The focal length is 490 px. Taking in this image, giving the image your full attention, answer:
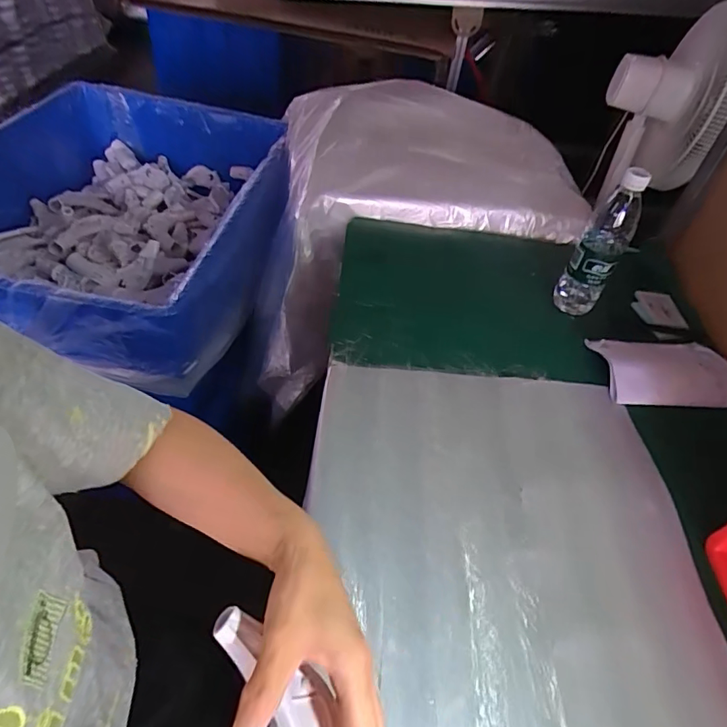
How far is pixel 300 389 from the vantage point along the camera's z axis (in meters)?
1.04

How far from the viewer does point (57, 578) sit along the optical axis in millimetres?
290

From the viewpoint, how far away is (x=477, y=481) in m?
0.56

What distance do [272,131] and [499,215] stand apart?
22.87 inches

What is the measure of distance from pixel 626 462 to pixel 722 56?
32.36 inches

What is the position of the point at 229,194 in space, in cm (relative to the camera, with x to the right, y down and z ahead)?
(-31.4, -39.5, 115.5)

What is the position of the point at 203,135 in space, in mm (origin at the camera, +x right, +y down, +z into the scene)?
(-392, -556, 1205)

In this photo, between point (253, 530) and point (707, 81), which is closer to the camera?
point (253, 530)

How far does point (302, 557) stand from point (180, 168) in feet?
3.93

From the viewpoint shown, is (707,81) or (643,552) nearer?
(643,552)

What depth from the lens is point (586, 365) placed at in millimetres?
716

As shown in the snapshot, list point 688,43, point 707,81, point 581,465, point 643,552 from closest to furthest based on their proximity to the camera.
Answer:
point 643,552
point 581,465
point 707,81
point 688,43

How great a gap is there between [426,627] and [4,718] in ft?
1.08

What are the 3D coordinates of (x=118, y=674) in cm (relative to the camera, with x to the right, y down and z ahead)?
(-18.2, 23.2, 36.8)

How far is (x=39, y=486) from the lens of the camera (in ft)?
0.89

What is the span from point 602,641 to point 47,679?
452 mm

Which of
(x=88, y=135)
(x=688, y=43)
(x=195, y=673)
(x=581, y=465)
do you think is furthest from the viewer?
(x=88, y=135)

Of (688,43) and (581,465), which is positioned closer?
(581,465)

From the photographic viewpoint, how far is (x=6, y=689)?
0.24 m

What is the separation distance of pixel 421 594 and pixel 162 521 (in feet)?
0.86

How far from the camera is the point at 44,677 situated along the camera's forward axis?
266mm

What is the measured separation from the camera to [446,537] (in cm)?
51.8

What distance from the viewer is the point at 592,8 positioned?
5.210ft
